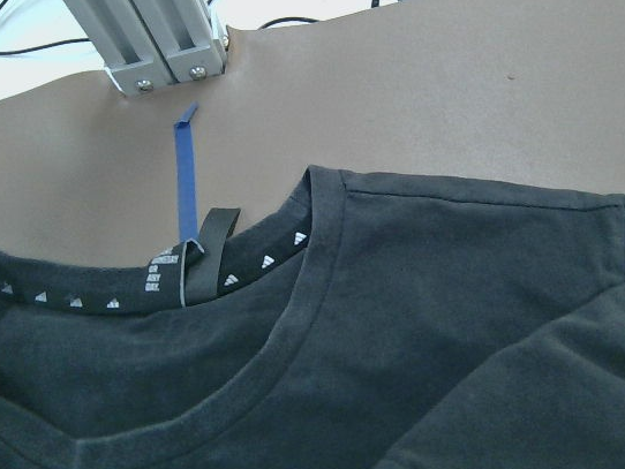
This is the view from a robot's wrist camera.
Which is at less depth: the point at <58, 47> or the point at <234, 372>? Answer: Between the point at <58, 47> and the point at <234, 372>, the lens is nearest to the point at <234, 372>.
Now find how far the point at <298, 212> is from the point at <420, 67>. Answer: The real-world distance between the point at <420, 67> and the point at <298, 212> is approximately 0.115 meters.
Is the point at <599, 287> located more distant from the camera compared to the point at <284, 134>? Yes or no? Answer: no
Not the pixel distance, the real one: how far is the point at <234, 372> from the point at <58, 47>? Answer: The point at <234, 372> and the point at <58, 47> are 0.436 meters apart.
Which one is less deep in the scene, the point at <298, 212> or the point at <88, 96>? Answer: Of the point at <298, 212> and the point at <88, 96>, the shallower in depth is the point at <298, 212>.
